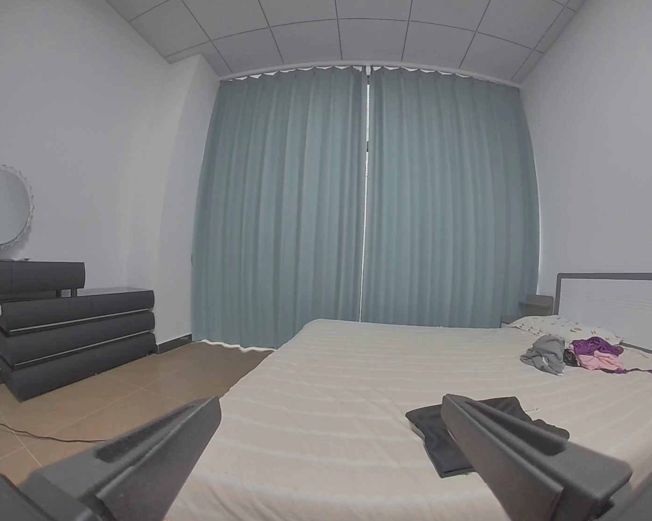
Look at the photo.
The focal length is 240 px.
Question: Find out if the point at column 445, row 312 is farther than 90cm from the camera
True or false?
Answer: True.

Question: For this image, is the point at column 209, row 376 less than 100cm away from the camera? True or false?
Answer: False.

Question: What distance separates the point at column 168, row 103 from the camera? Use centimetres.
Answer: About 191.8cm.

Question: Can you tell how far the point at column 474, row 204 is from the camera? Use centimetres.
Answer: About 192.2cm.

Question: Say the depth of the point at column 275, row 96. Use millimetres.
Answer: About 2262mm.

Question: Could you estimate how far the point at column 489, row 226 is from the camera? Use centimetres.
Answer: About 189.2cm.

